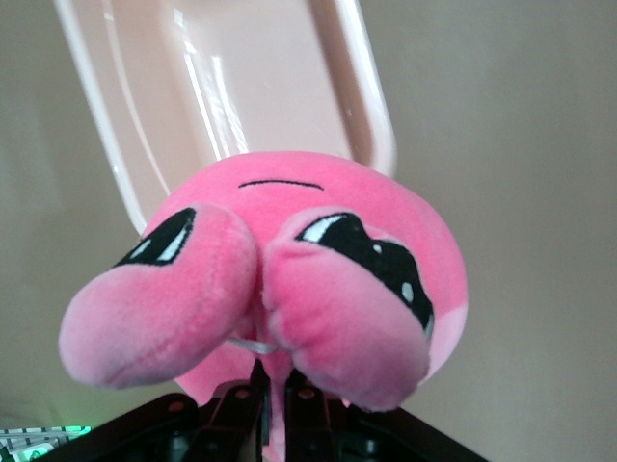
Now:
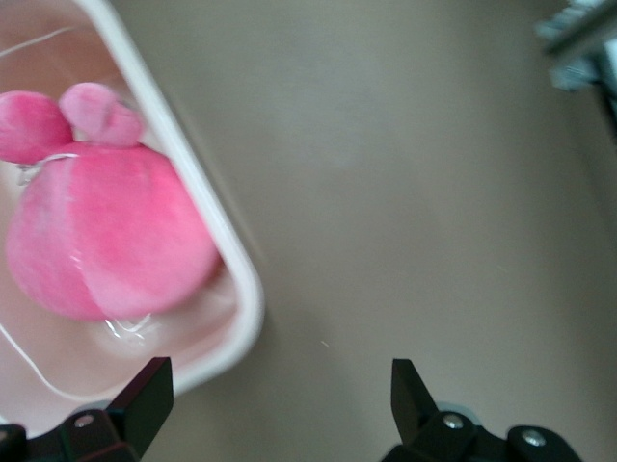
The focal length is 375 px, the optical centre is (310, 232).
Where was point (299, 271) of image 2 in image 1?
[420, 168]
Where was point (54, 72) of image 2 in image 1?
out of view
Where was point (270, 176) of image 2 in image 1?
[417, 60]
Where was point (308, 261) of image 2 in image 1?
[432, 159]
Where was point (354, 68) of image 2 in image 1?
out of view
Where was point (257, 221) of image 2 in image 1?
[391, 107]
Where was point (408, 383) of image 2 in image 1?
on the gripper
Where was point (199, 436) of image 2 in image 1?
hidden
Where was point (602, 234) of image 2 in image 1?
out of view
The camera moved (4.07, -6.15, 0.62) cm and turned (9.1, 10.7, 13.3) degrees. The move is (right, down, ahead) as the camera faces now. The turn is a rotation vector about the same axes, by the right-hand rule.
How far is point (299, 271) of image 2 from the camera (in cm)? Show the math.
Same point in image 1: (420, 168)
Lens distortion: small
With the camera's turn undone = (420, 168) rotated by (-9.1, -10.7, -13.3) degrees = (336, 214)
Parallax in y = 214 - 271 = -57 px
Pixels from centre = 214 - 232 = -18 px
Depth = (focal length × move down - pixels from centre × move ahead) / parallax = (375 × (-6.15) - (-18) × 0.62) / (-57) = (-2306.25 - (-11.16)) / (-57) = -2295.09 / (-57) = 40.3 cm
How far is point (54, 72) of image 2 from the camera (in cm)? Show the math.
Same point in image 1: out of view, so can't triangulate
Depth by eye ≈ 39.3 cm
